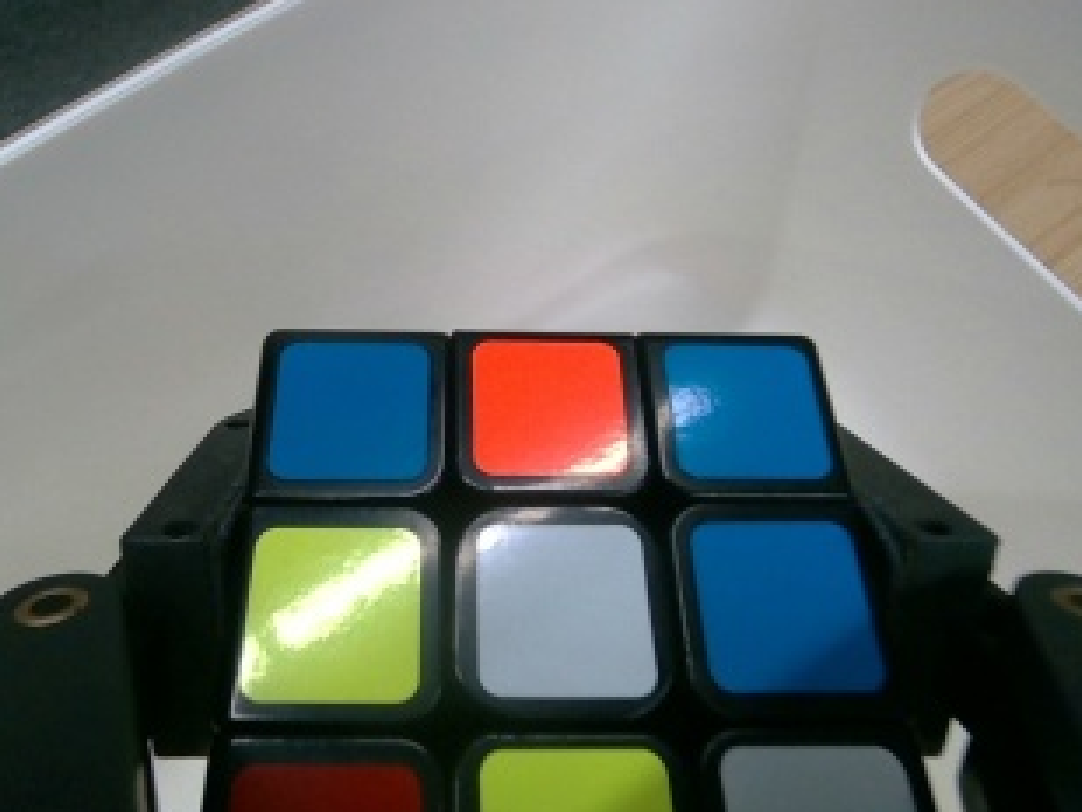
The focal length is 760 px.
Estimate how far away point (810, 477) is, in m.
0.08
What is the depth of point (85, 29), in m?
1.09
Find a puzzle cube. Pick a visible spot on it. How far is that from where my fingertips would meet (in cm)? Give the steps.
Where the fingertips would meet: at (506, 464), depth ≈ 11.4 cm
Puzzle cube: at (548, 589), depth ≈ 7.0 cm
Ahead = object depth - fingertip depth = 7.0 - 11.4 = -4.4 cm
Right of the fingertips ≈ 0.0 cm
Down from the fingertips ≈ 0.9 cm
Distance = √(ahead² + right² + down²) = √((-4.4)² + 0.0² + 0.9²) = 4.5 cm
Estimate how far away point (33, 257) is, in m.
0.11
